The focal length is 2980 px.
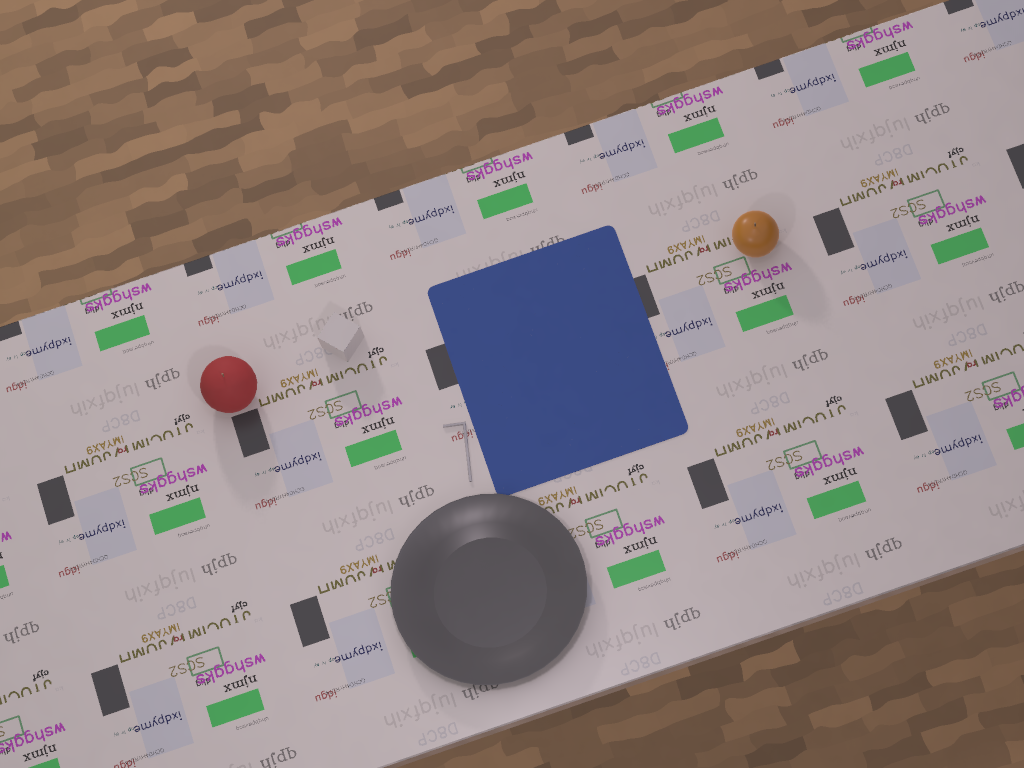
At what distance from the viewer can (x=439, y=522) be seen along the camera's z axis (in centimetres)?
403.8

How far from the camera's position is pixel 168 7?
534.3 centimetres

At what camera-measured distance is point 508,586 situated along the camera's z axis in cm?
401.4

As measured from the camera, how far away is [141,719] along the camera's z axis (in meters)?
4.010

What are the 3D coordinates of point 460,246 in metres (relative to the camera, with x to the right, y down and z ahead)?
(-0.072, -0.193, 4.185)

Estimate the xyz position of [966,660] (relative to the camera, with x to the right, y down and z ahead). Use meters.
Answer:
(0.735, 0.447, 4.814)

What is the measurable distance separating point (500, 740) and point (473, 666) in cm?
90.0

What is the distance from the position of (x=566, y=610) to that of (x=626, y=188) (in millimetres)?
619

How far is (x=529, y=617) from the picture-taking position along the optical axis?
3.997 meters

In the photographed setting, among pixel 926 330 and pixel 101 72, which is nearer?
pixel 926 330

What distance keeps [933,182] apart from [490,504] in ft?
2.515

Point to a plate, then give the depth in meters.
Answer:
(488, 589), 4.016 meters

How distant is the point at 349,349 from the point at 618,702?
1003 mm

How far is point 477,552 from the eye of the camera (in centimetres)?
403.4

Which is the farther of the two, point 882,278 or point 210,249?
point 210,249

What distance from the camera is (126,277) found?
203.97 inches

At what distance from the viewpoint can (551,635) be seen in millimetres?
3976
